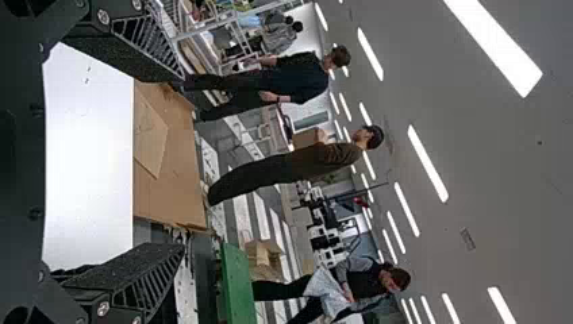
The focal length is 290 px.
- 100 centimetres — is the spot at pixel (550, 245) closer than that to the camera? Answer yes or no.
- no
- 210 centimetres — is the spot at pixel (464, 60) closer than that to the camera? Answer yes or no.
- no
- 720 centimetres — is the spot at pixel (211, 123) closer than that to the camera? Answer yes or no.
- yes
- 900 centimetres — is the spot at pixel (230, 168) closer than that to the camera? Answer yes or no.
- yes
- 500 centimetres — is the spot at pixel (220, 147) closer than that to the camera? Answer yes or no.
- yes
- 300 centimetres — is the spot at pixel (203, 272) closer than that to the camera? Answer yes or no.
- yes
